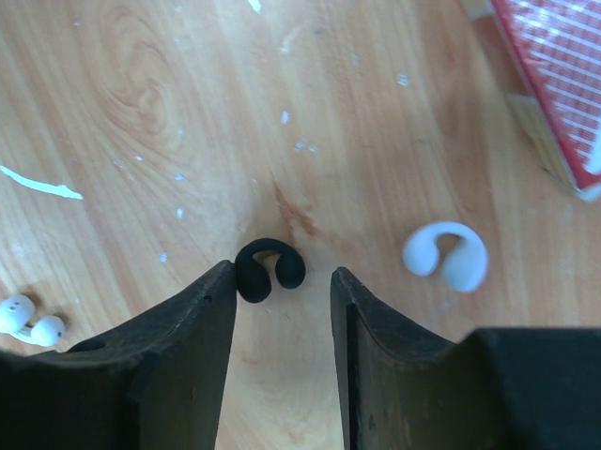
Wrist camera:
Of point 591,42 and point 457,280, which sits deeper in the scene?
point 457,280
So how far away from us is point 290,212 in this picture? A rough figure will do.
149mm
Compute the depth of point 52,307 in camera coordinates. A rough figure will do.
175mm
